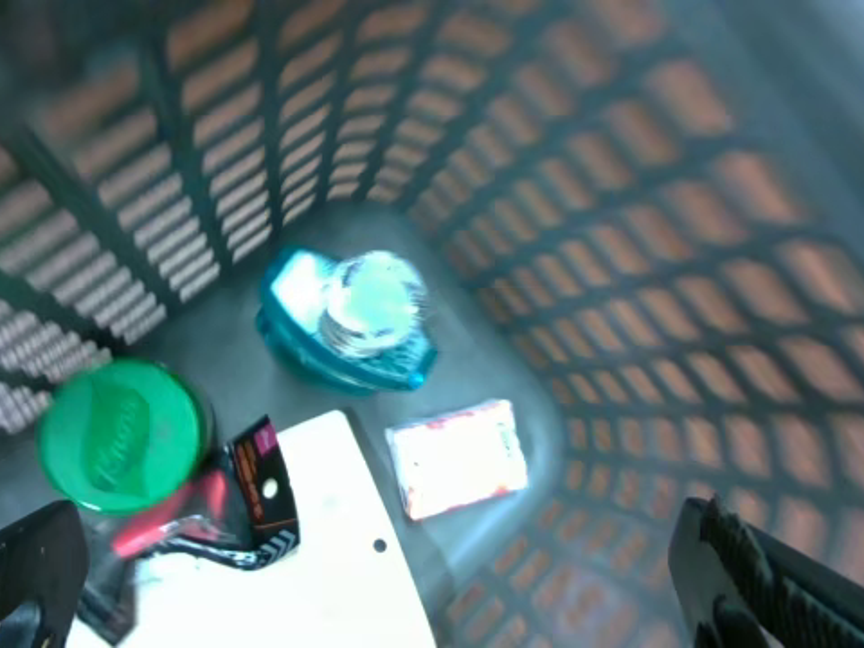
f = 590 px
- camera-to-green lid distance: 0.250 m
- the green lid grasp width: 0.064 m
